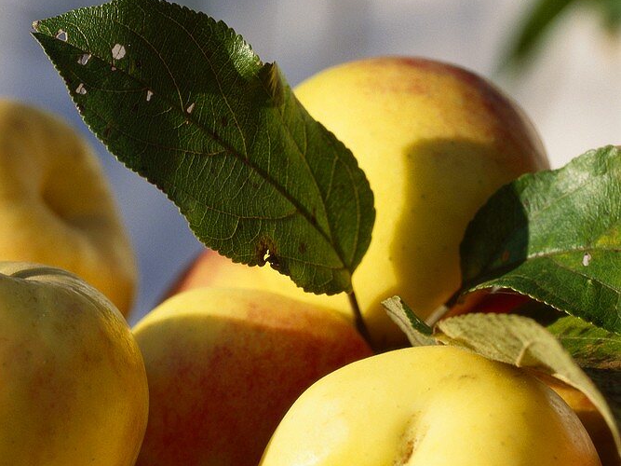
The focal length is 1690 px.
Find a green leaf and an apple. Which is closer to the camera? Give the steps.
Green leaf: at (215, 135), depth ≈ 35.3 cm
Apple: at (408, 177), depth ≈ 39.0 cm
Compare the depths: 35.3 < 39.0
Answer: green leaf
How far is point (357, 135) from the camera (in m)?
0.395
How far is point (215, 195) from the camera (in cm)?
35.6
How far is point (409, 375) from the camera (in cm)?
33.1
